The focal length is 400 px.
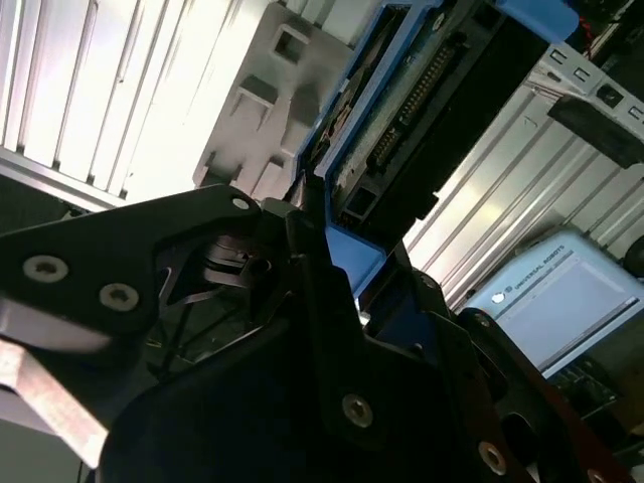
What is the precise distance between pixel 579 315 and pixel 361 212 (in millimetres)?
586

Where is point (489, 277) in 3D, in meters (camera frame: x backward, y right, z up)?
(-0.545, 0.232, -0.053)

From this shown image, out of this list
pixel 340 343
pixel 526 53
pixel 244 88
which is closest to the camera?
pixel 340 343

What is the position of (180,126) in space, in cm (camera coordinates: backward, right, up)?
(-44.7, -15.8, 12.6)

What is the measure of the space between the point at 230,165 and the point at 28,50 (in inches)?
9.05

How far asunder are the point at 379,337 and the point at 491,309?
1.564ft

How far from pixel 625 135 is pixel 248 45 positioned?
344 millimetres

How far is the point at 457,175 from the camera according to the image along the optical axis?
0.486 metres

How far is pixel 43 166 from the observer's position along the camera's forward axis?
46.7 cm

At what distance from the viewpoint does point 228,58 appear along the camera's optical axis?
0.411 meters

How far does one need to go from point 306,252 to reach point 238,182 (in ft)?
1.269

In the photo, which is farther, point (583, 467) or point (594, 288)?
point (594, 288)

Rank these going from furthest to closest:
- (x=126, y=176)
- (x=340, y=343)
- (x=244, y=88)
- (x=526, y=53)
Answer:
(x=126, y=176)
(x=244, y=88)
(x=526, y=53)
(x=340, y=343)

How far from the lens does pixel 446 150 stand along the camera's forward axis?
117 mm

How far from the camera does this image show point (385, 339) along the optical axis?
0.399 ft

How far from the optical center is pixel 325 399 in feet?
0.216

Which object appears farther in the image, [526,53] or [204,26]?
[204,26]

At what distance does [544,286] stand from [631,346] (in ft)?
5.761

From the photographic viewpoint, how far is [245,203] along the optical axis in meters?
0.113

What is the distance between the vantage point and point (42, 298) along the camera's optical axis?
6.3cm

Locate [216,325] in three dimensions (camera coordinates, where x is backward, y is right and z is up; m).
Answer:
(-1.658, -0.431, -0.362)

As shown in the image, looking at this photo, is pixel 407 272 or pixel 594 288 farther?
pixel 594 288

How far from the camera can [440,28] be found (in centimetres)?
11.6
